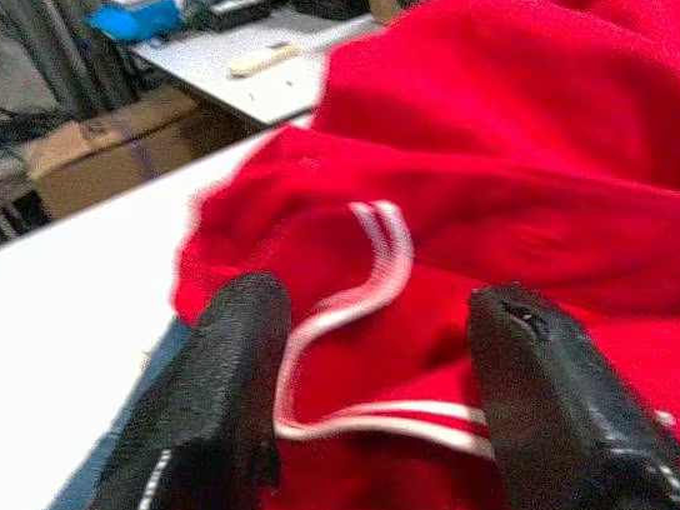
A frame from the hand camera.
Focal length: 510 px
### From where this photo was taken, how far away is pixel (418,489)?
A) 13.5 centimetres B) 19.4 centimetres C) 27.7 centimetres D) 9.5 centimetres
D

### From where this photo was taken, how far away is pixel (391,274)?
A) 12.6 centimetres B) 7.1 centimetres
A

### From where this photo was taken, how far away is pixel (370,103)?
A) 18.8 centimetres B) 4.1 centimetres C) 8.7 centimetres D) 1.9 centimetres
A

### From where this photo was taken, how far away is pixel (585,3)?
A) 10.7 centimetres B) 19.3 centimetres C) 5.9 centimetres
B

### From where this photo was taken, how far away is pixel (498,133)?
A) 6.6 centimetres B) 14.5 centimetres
B

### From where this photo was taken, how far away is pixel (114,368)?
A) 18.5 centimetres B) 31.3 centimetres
B

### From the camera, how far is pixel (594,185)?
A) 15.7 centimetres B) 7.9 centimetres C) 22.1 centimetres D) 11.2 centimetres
D

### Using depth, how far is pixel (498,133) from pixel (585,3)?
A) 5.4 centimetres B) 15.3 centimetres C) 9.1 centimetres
C

